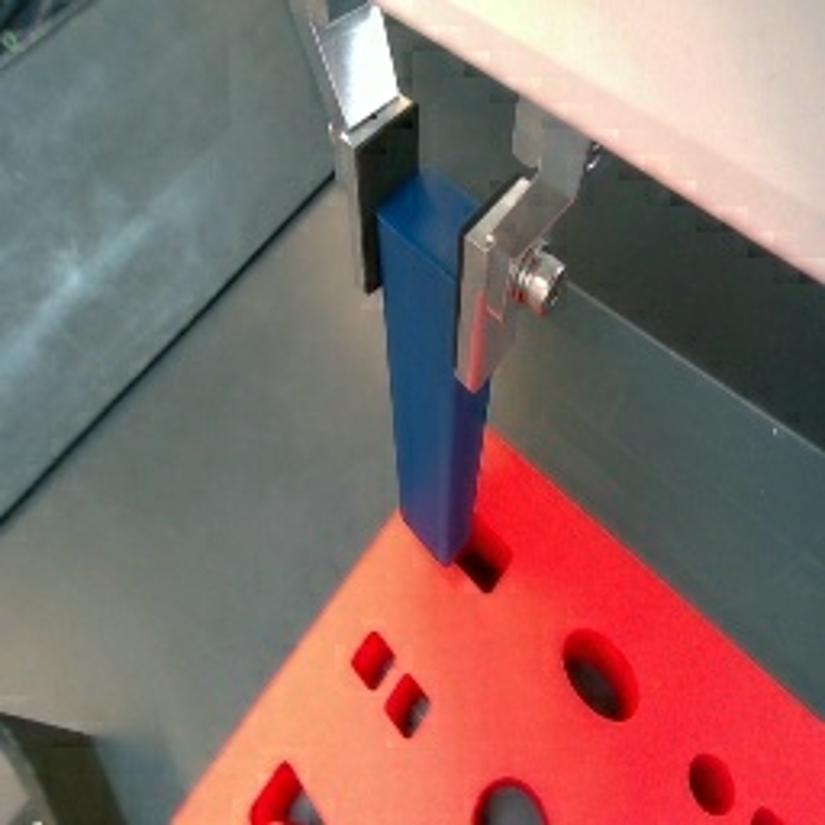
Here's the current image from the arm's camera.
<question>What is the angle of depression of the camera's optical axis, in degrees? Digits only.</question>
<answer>57</answer>
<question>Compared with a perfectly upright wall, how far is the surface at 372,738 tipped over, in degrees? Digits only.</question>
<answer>89</answer>
